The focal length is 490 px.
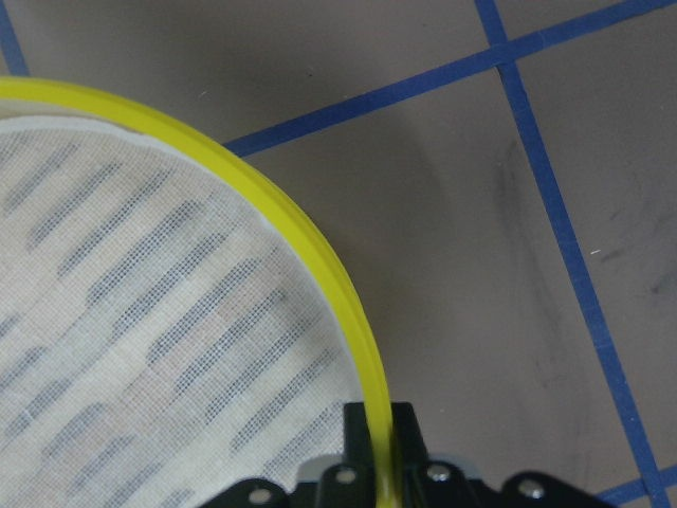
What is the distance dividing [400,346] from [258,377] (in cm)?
10.8

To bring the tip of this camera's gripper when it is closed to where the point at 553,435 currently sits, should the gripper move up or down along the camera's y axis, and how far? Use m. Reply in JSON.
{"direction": "down", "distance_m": 0.036}

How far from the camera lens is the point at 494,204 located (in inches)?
9.97

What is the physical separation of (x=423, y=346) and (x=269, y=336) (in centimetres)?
11.6

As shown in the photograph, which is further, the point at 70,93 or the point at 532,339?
the point at 532,339

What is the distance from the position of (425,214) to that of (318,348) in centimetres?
12.0

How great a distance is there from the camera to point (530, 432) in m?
0.253

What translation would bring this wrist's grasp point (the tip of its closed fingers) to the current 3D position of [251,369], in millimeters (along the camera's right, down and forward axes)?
(-42, -20, 3)

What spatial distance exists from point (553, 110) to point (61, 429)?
0.259 metres

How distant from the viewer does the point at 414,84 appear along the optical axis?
253 mm

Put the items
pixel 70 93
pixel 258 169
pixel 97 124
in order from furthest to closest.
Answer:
1. pixel 258 169
2. pixel 97 124
3. pixel 70 93

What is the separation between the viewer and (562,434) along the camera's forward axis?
25.3 centimetres

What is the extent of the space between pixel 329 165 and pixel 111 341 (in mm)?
136

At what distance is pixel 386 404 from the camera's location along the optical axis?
132 mm

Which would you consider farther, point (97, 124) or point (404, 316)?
point (404, 316)

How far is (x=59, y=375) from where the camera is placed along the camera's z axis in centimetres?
16.1

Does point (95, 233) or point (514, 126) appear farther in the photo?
point (514, 126)

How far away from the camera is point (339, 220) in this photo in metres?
0.253

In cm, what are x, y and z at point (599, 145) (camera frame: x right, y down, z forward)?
(13.2, -5.5, 25.3)

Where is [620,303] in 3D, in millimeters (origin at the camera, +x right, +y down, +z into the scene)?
(143, 27, 254)

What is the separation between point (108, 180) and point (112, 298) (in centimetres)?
3.9

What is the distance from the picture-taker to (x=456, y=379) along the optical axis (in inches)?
9.97

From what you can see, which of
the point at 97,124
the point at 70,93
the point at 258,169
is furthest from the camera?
the point at 258,169

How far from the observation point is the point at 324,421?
0.519 ft

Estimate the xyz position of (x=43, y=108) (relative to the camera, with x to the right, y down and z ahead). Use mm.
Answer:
(-86, -41, 139)

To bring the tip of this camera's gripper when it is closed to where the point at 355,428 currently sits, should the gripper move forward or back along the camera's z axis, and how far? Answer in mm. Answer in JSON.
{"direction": "back", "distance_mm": 20}

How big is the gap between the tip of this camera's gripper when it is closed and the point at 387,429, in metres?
0.029
